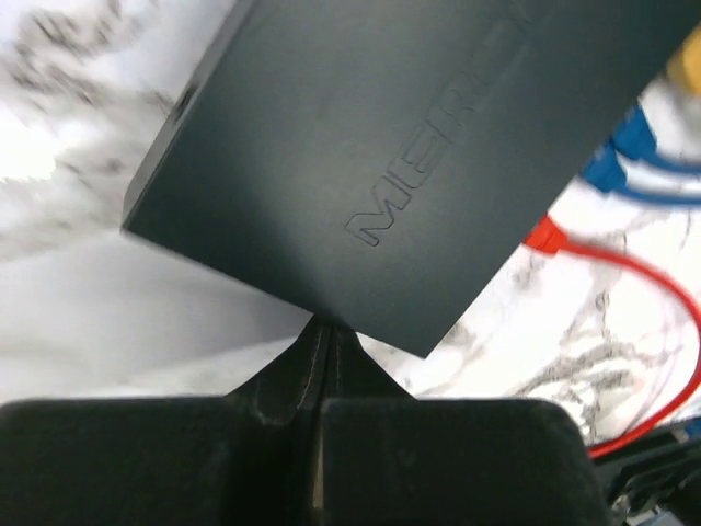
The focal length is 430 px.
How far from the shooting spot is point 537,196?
0.12 metres

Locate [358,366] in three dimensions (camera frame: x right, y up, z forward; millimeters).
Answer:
(1, -22, 95)

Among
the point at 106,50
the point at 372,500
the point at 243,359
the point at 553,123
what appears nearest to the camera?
the point at 372,500

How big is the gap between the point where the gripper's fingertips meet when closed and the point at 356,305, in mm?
28

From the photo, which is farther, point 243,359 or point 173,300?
point 243,359

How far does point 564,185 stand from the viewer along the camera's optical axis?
0.403 ft

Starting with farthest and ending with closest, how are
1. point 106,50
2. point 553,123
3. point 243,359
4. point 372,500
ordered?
point 243,359, point 553,123, point 106,50, point 372,500

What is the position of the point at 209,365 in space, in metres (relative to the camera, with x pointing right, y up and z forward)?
(-0.048, -0.033, 0.144)

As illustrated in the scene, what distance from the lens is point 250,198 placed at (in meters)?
0.10

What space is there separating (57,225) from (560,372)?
0.768ft

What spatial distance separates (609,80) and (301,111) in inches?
3.21

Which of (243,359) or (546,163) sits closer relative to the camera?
(546,163)

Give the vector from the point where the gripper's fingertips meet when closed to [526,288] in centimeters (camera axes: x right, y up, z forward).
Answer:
(8.1, 1.0, 3.6)

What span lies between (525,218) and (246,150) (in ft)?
0.26

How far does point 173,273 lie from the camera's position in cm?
12.3

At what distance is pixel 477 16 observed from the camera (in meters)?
0.10

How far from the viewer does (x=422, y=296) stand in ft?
0.42

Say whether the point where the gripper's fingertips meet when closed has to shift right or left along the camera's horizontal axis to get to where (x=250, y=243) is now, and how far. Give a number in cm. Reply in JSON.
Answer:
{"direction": "left", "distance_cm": 1.9}

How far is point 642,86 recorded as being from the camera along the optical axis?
115mm

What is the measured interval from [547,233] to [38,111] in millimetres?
158

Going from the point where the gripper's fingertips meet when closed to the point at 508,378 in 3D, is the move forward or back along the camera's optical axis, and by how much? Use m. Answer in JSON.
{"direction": "forward", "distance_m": 0.066}

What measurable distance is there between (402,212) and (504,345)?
11.6cm

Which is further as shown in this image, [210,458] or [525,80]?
[525,80]

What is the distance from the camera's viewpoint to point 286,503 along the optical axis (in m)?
0.06

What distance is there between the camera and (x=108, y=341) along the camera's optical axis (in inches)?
4.95

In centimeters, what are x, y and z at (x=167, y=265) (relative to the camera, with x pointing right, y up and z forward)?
(-5.3, 0.1, 12.1)

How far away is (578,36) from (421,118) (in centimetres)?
4.4
